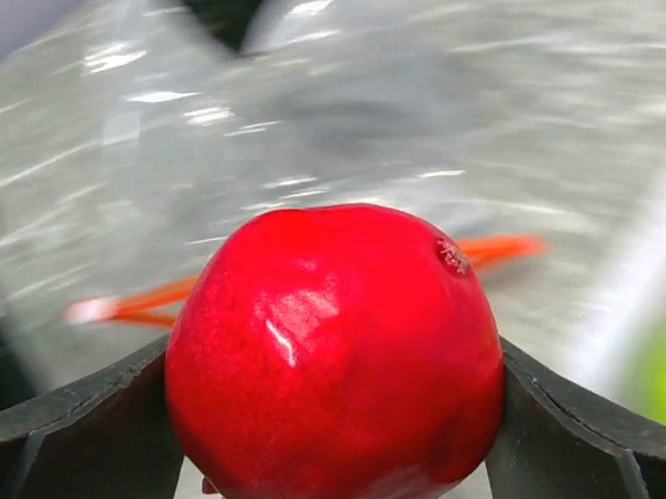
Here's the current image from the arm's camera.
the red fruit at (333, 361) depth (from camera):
92 millimeters.
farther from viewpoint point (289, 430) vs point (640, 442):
Point (289, 430).
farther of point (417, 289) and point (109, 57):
Point (109, 57).
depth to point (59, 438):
78 millimeters.
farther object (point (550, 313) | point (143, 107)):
Point (143, 107).
